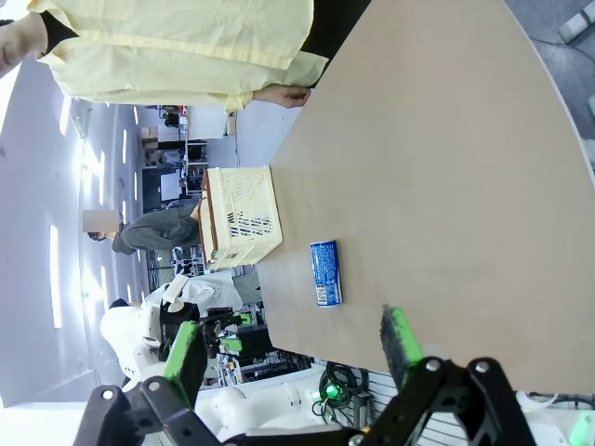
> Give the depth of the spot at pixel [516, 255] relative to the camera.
The spot at pixel [516, 255] sits about 0.30 metres away.
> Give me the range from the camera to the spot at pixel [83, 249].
Looks like 3.87 metres.
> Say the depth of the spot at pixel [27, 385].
Close to 1.86 metres.
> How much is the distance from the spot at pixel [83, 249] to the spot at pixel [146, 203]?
roughly 1.23 metres
